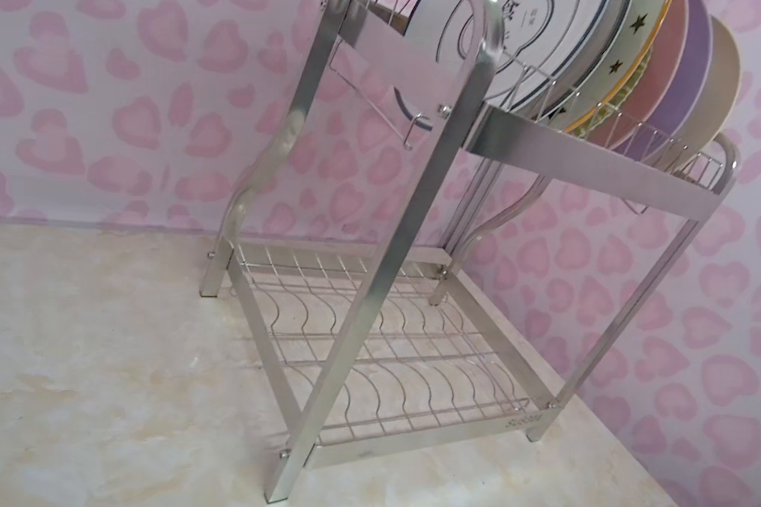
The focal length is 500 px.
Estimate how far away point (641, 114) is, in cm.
42.0
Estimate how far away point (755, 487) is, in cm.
70.6
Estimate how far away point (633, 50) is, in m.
0.366
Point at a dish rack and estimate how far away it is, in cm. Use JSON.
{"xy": [395, 368], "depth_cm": 66.3}
